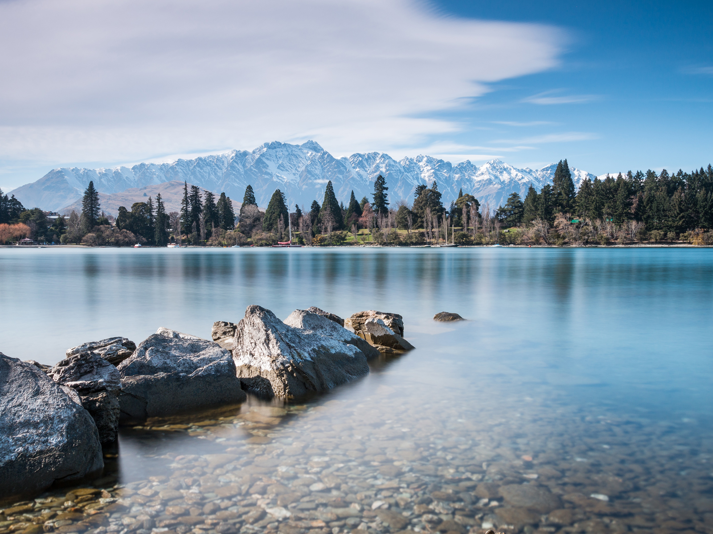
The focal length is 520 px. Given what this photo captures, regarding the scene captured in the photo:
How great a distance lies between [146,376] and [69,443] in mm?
2458

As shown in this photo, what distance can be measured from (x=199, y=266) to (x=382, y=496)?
4983 centimetres

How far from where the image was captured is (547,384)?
375 inches

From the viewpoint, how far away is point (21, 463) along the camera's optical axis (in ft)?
16.9

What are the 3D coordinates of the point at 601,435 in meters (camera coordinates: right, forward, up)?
(3.24, 6.89, -2.24)

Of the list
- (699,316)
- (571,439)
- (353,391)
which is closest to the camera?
(571,439)

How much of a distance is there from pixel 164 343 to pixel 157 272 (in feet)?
120

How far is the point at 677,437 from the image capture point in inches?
272

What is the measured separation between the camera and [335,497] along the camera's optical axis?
5.15 m

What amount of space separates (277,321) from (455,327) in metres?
8.10

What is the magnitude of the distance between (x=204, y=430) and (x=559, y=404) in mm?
5420

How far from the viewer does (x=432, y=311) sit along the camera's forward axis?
20083 mm

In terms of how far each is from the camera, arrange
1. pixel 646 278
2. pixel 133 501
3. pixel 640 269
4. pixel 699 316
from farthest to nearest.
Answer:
pixel 640 269
pixel 646 278
pixel 699 316
pixel 133 501

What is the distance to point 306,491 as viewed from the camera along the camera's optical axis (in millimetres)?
5285

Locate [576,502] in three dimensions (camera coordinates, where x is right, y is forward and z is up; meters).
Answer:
(2.16, 5.11, -2.32)

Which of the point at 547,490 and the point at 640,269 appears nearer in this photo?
the point at 547,490

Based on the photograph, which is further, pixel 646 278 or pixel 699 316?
pixel 646 278

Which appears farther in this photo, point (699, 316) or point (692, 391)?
point (699, 316)

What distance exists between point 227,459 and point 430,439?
255cm

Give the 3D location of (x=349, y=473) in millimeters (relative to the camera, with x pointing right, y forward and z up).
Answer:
(-77, 5694, -2270)

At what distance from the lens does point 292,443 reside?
6611mm

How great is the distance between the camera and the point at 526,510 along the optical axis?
494cm

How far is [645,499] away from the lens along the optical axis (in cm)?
518
